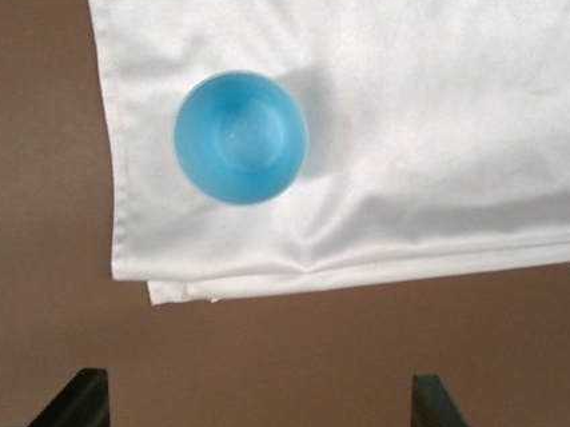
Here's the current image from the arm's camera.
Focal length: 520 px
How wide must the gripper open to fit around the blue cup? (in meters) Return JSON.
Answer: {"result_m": 0.076}
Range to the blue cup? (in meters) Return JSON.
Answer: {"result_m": 0.298}
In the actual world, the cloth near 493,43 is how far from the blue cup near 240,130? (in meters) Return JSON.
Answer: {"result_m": 0.197}
